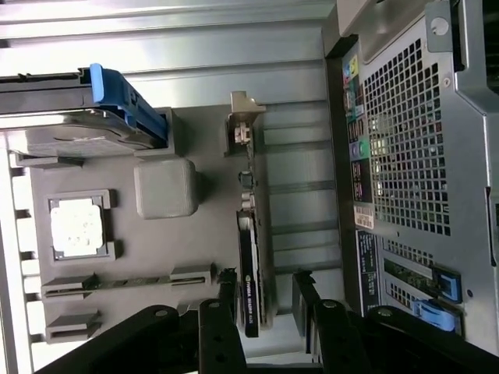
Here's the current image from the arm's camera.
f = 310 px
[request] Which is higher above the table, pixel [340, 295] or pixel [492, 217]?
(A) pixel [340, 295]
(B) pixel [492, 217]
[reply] (B) pixel [492, 217]
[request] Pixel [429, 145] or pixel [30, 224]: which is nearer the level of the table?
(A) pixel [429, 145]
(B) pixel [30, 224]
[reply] (B) pixel [30, 224]
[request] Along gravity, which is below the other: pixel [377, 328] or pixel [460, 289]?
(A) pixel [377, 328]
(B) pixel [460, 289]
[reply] (B) pixel [460, 289]
